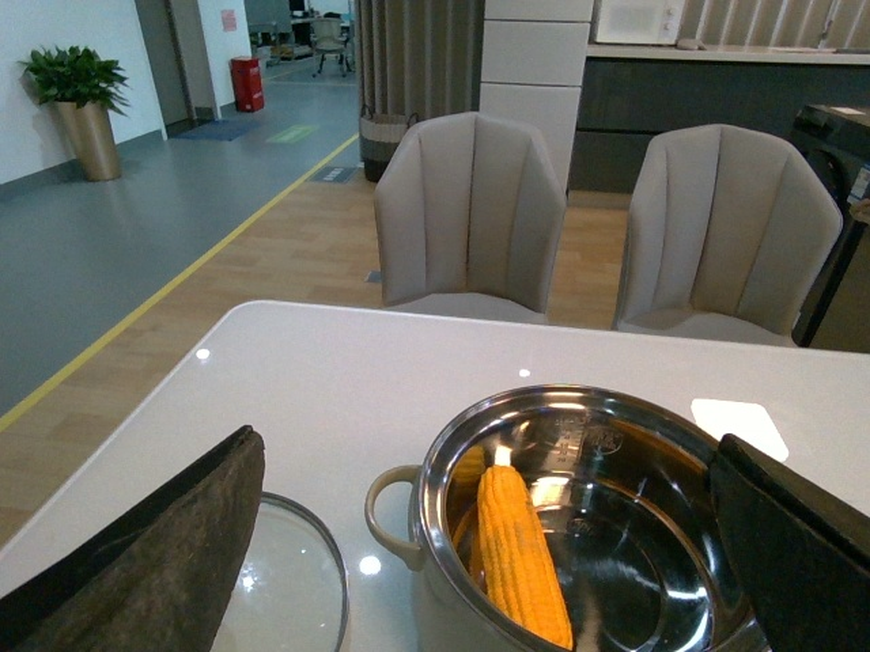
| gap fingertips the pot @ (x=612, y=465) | 38.5 cm |
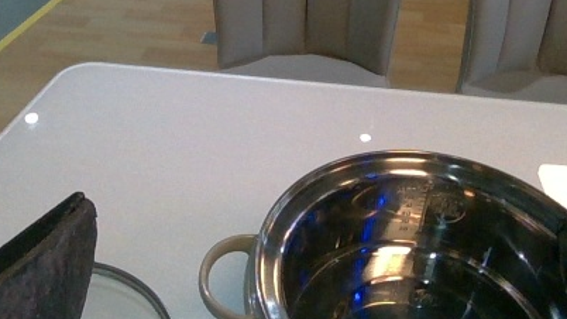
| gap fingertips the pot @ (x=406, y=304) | 38.8 cm |
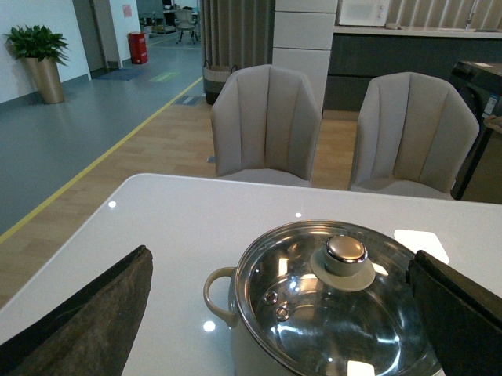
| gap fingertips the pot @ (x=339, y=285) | 24.4 cm |
